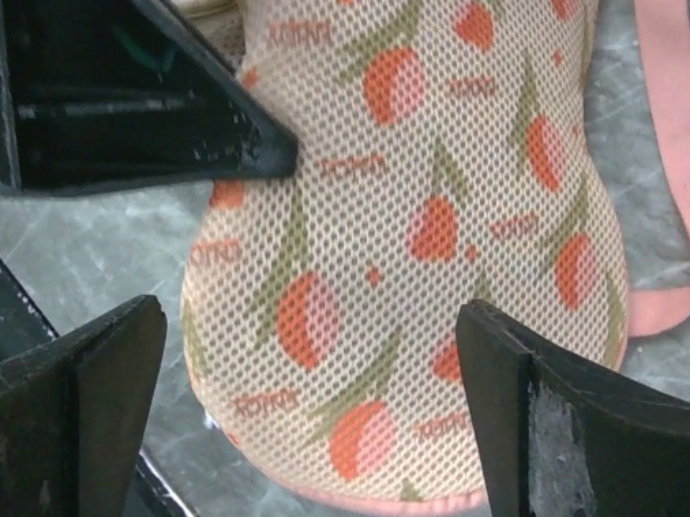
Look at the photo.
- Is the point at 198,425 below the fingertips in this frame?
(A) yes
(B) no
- A
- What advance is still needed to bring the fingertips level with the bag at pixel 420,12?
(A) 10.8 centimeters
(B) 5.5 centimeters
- A
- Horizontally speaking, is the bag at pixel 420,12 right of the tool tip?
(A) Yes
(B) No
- A
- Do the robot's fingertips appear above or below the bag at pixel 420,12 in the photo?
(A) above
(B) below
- B
